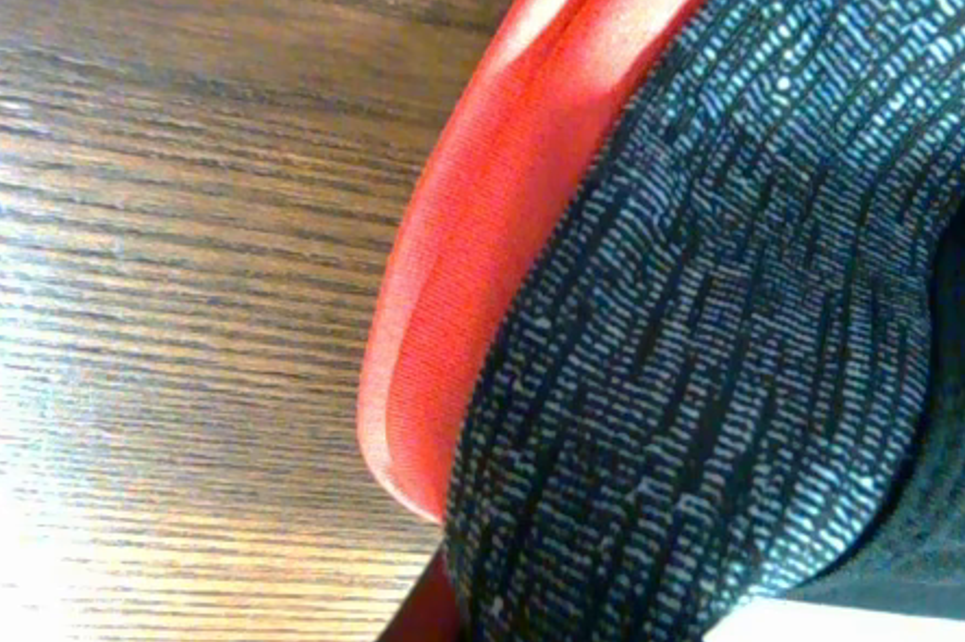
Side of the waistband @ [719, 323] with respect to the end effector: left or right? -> Right
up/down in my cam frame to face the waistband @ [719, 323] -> Up
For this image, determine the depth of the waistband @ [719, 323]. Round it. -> Around 7 centimeters
